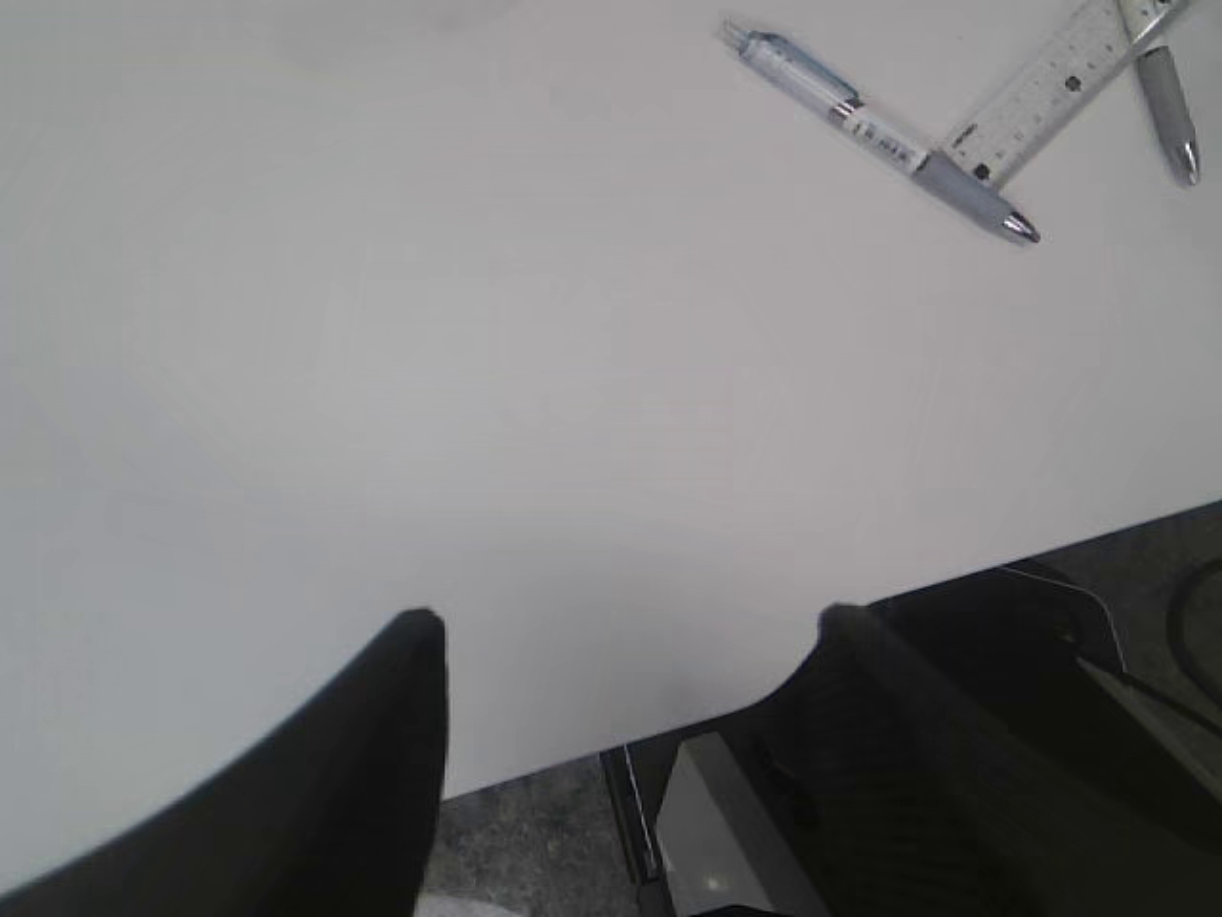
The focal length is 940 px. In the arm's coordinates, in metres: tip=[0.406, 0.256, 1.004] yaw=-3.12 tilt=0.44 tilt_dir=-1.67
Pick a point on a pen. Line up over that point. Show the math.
Pen: pixel (766, 52)
Going straight down, the gripper lands at: (585, 554)
Error right in the image ≈ 0.068 m
Error up in the image ≈ 0.195 m
Image right, in the arm's axes = (cos(yaw), sin(yaw)) = (cos(-3.12), sin(-3.12)) = (-1.000, -0.022)
Image up, in the arm's axes = (-sin(yaw), cos(yaw)) = (0.022, -1.000)
Move = error right * image right + error up * image up = 0.068 * (-1.000, -0.022) + 0.195 * (0.022, -1.000) = (-0.064, -0.196) m
Target = tip + move = (0.406, 0.256) + (-0.064, -0.196) = (0.342, 0.060) m
Length of the move = sqrt((-0.064)^2 + (-0.196)^2) = 0.206 m
Lined up before the move (within 0.02 m)? 0.206 >= 0.02, so no
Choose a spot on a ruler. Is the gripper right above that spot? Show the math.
Ruler: pixel (1104, 33)
Going straight down, the gripper lands at: (585, 554)
Error right in the image ≈ 0.205 m
Error up in the image ≈ 0.209 m
Image right, in the arm's axes = (cos(yaw), sin(yaw)) = (cos(-3.12), sin(-3.12)) = (-1.000, -0.022)
Image up, in the arm's axes = (-sin(yaw), cos(yaw)) = (0.022, -1.000)
Move = error right * image right + error up * image up = 0.205 * (-1.000, -0.022) + 0.209 * (0.022, -1.000) = (-0.200, -0.214) m
Target = tip + move = (0.406, 0.256) + (-0.200, -0.214) = (0.206, 0.042) m
Length of the move = sqrt((-0.200)^2 + (-0.214)^2) = 0.293 m
Lined up (within 0.02 m)? 0.293 >= 0.02, so no
